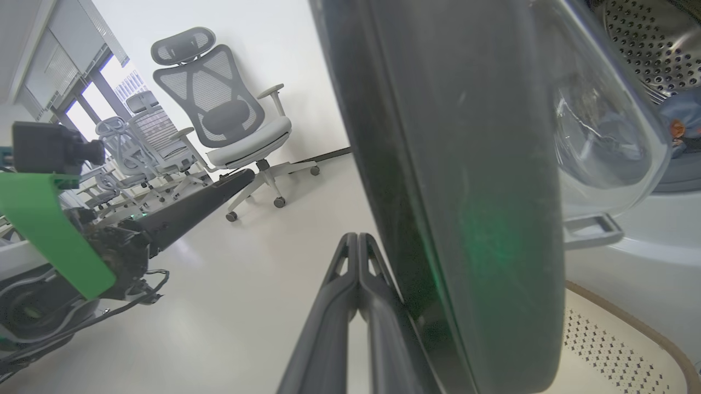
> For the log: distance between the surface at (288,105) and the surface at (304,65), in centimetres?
25.7 centimetres
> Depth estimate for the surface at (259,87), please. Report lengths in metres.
1.581 metres
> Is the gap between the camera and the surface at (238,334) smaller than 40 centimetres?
no
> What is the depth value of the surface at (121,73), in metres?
2.335 metres
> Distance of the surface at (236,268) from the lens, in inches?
40.0 inches
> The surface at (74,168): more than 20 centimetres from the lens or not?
yes
